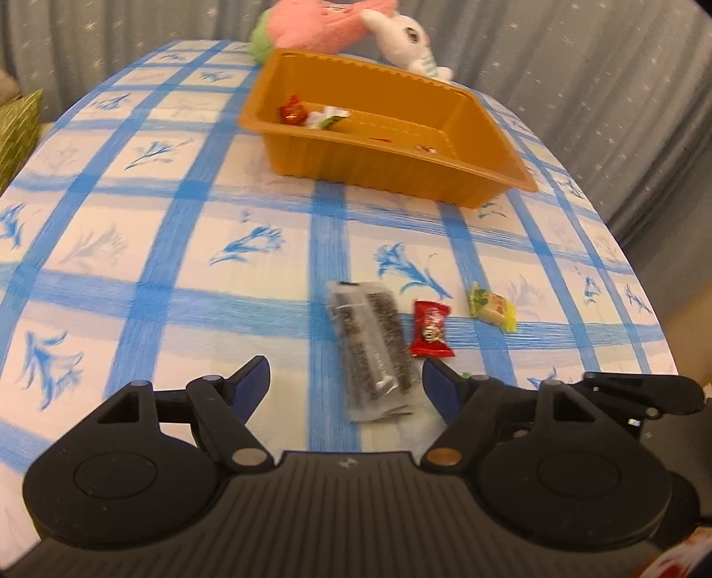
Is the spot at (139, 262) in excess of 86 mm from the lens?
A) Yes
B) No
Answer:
A) Yes
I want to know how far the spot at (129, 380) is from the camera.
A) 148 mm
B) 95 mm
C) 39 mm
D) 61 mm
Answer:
A) 148 mm
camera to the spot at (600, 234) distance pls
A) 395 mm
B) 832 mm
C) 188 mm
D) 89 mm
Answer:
A) 395 mm
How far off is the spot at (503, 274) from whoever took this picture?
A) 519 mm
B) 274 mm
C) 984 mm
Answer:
B) 274 mm
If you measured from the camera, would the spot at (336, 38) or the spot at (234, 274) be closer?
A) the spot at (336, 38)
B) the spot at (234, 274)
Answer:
B) the spot at (234, 274)
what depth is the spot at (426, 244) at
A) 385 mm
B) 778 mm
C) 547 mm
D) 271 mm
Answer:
D) 271 mm
